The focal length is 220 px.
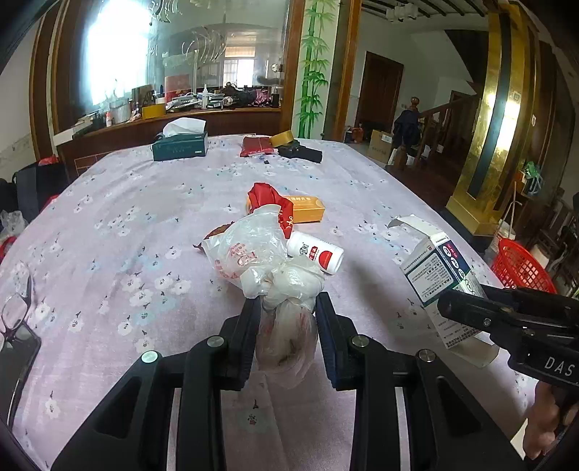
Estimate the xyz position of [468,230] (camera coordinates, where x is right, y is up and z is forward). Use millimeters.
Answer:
(1631, 94, 1527)

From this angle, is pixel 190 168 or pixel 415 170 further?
pixel 415 170

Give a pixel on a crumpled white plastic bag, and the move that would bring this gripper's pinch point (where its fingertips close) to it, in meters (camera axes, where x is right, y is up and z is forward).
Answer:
[261,257], offset (-0.013, 0.027, -0.022)

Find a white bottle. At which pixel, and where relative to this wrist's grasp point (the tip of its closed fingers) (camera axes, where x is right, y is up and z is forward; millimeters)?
(315, 252), offset (28, 23, 100)

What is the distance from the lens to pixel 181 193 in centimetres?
35.8

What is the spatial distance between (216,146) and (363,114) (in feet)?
15.136

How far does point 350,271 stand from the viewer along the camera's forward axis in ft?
0.810

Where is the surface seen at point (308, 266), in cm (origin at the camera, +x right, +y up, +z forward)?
(1.0, -1.3, 11.1)

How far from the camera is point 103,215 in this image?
0.290m

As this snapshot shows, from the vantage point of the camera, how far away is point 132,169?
17.49 inches

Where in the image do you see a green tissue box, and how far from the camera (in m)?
(180, 145), 0.481 m

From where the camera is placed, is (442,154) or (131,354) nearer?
(131,354)

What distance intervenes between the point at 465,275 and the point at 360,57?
5040mm

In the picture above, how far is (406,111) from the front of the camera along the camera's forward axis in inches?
88.90

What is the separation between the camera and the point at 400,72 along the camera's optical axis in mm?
3370

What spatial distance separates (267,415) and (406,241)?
29.2cm

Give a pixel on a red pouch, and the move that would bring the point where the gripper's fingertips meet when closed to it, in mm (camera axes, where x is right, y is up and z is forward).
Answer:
[255,146], offset (-88, 291, 430)

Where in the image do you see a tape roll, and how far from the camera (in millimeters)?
[283, 138], 584 millimeters

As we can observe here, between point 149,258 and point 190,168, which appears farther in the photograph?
point 190,168

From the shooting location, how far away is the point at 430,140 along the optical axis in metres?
2.631

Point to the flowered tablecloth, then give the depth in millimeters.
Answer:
[119,217], 287 millimeters

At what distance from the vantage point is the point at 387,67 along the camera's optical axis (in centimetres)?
332.3

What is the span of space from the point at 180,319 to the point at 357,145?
4449 mm
